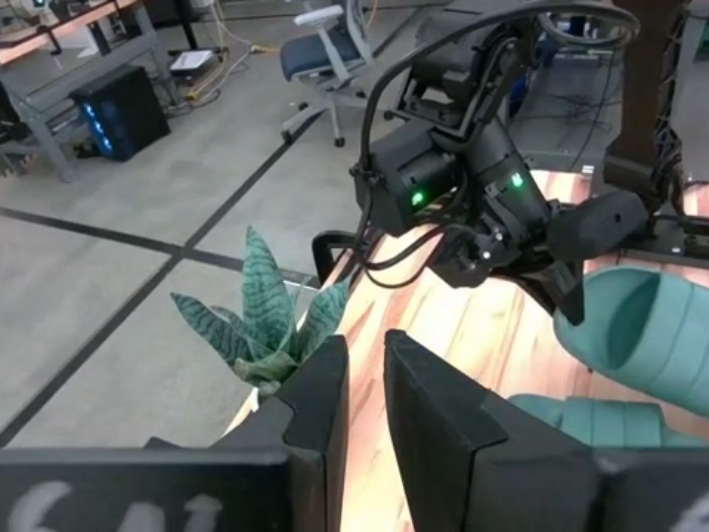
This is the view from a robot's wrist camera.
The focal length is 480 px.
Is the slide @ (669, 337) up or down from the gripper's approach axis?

Down.

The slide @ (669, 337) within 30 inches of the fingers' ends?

Yes.

